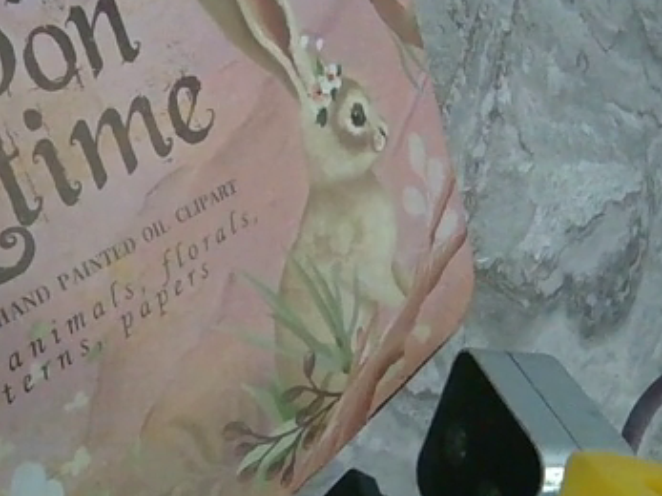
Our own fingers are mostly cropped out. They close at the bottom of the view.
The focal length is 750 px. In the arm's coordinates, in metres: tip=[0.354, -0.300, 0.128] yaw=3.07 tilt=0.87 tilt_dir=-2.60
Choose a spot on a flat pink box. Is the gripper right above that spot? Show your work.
Flat pink box: at (23, 136)
Spot straight below the gripper: (138, 444)
Error right in the image ≈ -0.018 m
Error up in the image ≈ 0.046 m
Image right, in the arm's axes = (cos(yaw), sin(yaw)) = (cos(3.07), sin(3.07)) = (-0.997, 0.072)
Image up, in the arm's axes = (-sin(yaw), cos(yaw)) = (-0.072, -0.997)
Move = error right × image right + error up × image up = -0.018 × (-0.997, 0.072) + 0.046 × (-0.072, -0.997) = (0.015, -0.047) m
Target = tip + move = (0.354, -0.300) + (0.015, -0.047) = (0.369, -0.347) m
Distance to move = √(0.015² + (-0.047)²) = 0.049 m
Lined up (within 0.02 m)? 0.049 ≥ 0.02, so no
